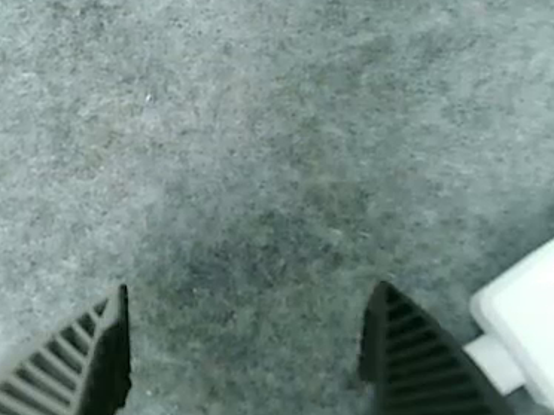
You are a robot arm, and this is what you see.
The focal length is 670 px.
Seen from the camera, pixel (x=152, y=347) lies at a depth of 15.5 centimetres.
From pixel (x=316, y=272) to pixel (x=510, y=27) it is 7.5 centimetres.
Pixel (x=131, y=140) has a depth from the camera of 16.5 centimetres.
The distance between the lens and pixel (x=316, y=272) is 16.0 centimetres.
